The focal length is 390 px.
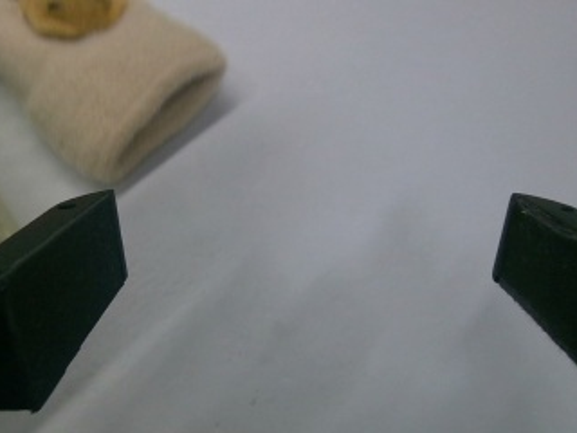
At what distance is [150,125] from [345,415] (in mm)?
123

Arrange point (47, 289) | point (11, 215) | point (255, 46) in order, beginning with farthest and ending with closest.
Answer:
point (255, 46) > point (11, 215) > point (47, 289)

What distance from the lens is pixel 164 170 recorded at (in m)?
0.16

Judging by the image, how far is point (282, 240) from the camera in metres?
0.14

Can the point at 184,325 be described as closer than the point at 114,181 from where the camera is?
Yes

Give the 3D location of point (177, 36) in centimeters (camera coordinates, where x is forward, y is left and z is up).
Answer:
(15.5, 4.4, 7.2)

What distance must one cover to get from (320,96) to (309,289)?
0.09m

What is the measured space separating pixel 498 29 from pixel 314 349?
0.18m

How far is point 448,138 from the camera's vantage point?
0.16 metres

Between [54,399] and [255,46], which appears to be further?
[255,46]

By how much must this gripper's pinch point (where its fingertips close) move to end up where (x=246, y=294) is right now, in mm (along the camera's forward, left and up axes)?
(20, 23, -24)

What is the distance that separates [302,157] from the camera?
159mm

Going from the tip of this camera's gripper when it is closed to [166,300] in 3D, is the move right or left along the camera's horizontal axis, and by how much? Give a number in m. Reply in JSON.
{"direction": "left", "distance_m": 0.050}

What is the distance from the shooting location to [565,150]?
16.0 cm

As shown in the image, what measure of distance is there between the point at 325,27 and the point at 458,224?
12.0cm

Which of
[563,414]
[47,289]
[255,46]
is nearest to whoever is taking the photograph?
[47,289]

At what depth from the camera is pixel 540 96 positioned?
0.17 meters

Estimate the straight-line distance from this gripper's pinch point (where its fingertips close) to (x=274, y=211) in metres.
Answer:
0.04

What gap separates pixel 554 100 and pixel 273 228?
5.47 inches

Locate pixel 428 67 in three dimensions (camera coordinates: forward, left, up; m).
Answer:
(0.184, -0.066, 0.070)

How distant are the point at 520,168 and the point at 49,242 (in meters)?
0.16

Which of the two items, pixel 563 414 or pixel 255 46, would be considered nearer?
pixel 563 414

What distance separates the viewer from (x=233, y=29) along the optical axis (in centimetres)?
19.7

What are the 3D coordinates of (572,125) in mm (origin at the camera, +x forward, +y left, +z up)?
(167, -121, 39)

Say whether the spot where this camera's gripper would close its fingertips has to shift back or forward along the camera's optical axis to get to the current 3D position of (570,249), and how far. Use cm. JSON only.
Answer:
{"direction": "back", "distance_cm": 4.8}

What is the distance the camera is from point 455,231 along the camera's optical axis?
0.469ft

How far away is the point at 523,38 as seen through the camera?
192 millimetres
